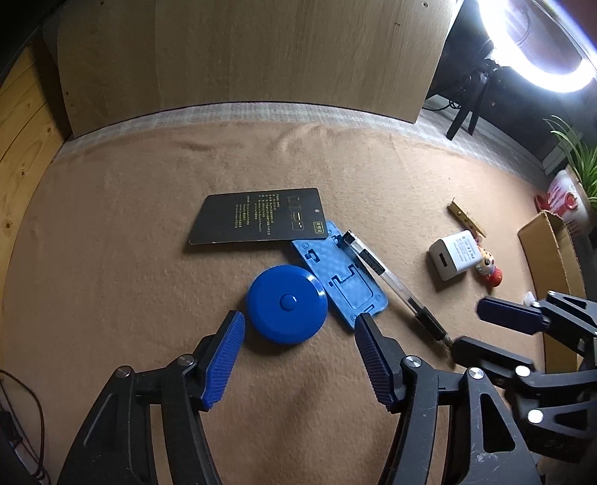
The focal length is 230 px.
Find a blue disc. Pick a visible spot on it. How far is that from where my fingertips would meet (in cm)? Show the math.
Where the fingertips would meet: at (298, 314), depth ≈ 13.1 cm
Blue disc: at (287, 300), depth ≈ 13.6 cm
Ahead = object depth - fingertip depth = 13.6 - 13.1 = 0.5 cm
Right of the fingertips ≈ -0.7 cm
Down from the fingertips ≈ -0.7 cm
Distance = √(ahead² + right² + down²) = √(0.5² + (-0.7)² + (-0.7)²) = 1.1 cm
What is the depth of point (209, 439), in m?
0.102
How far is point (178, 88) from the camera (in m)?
0.206
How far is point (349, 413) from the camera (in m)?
0.122
